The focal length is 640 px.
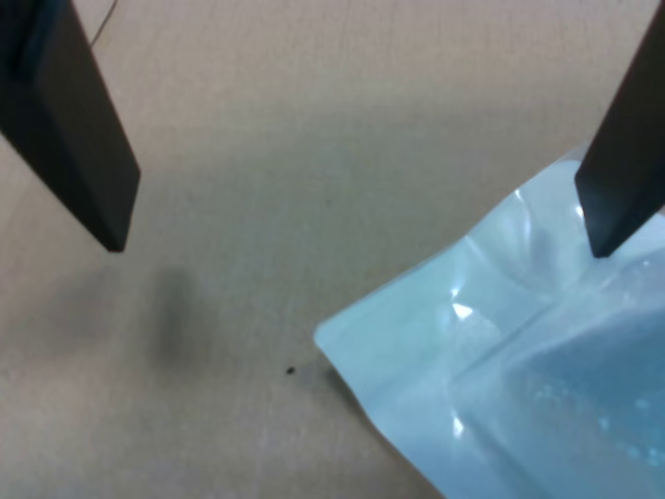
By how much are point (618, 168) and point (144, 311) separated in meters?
0.090

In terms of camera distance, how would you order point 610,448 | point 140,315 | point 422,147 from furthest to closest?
point 422,147
point 140,315
point 610,448

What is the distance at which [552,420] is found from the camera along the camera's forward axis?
106 mm

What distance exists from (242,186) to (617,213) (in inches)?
3.18

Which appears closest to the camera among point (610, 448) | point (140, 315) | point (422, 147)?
point (610, 448)

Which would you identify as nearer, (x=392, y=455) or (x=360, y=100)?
(x=392, y=455)

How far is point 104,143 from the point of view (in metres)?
0.104

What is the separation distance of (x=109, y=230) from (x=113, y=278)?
3.1 centimetres

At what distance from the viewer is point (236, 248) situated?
13.7 centimetres

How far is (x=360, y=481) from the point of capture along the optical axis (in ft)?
0.347

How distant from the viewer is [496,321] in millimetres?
118

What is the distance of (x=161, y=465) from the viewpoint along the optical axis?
0.110 metres

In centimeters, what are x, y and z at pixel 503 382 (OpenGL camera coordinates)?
(2.9, -2.3, -11.0)

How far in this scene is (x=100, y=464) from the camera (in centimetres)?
11.1

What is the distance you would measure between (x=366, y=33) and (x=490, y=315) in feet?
0.317

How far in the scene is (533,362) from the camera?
112 mm

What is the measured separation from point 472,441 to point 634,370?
3.0cm

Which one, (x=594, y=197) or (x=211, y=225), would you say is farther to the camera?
(x=211, y=225)

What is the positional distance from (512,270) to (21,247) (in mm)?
104

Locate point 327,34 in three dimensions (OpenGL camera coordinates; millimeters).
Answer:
(-2, 60, -181)

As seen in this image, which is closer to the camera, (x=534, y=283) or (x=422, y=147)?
(x=534, y=283)

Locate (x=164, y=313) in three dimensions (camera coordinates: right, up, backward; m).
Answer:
(-0.034, -0.013, -0.128)

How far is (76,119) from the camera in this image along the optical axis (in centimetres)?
9.3
